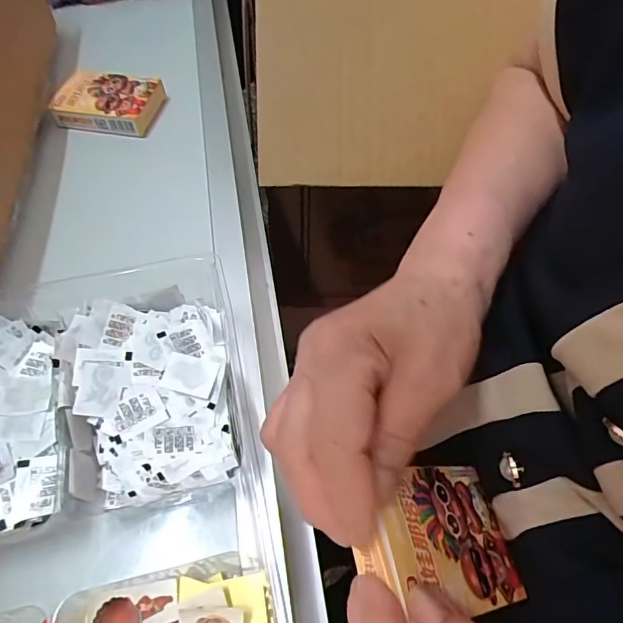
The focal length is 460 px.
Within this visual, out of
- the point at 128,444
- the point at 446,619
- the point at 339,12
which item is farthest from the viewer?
the point at 339,12

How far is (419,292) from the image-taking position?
7.87 inches

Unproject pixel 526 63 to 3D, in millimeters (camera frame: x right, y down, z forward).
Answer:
(148, -171, 320)

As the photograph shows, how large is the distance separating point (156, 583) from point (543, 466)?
0.197 meters

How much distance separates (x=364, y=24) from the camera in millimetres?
381

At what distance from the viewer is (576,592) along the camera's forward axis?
0.231m

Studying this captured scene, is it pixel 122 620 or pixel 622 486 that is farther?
pixel 122 620

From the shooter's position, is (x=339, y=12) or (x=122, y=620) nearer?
(x=122, y=620)

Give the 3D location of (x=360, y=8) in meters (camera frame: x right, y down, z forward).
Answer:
(0.040, -0.248, 0.380)

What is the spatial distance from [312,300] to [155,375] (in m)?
0.494

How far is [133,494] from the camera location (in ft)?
0.821

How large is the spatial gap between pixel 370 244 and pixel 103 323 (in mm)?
441

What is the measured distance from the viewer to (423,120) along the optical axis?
407mm

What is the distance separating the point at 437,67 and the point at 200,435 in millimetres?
356

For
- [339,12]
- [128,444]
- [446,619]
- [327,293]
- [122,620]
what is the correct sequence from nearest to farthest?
[446,619] < [122,620] < [128,444] < [339,12] < [327,293]

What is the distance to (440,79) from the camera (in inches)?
15.91

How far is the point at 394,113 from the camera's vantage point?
16.00 inches

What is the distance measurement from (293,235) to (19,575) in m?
0.462

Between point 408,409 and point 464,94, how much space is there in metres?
0.330

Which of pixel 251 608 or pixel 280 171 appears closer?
pixel 251 608

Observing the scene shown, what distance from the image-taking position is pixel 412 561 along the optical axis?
19.4 centimetres

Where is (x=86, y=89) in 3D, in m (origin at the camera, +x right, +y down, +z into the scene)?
(-0.217, -0.215, 0.448)

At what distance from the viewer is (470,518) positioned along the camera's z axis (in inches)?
9.16
